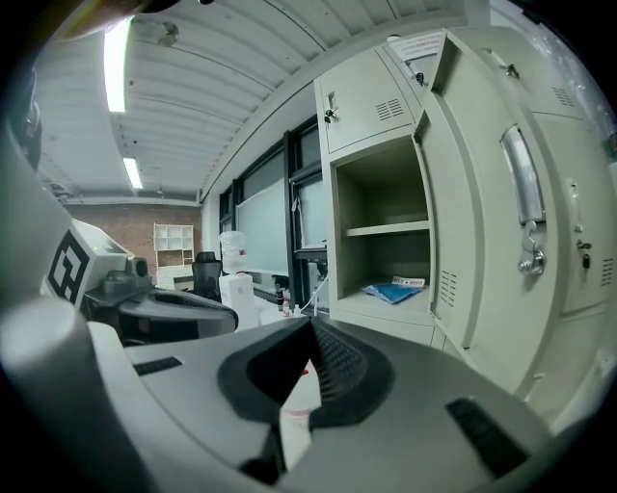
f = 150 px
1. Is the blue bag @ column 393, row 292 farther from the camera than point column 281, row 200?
No.
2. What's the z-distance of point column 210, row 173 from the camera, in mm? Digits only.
2764
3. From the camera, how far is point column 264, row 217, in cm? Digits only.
203
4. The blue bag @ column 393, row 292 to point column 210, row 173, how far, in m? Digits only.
3.93
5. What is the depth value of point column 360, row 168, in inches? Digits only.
18
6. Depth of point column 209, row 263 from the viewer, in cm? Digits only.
199
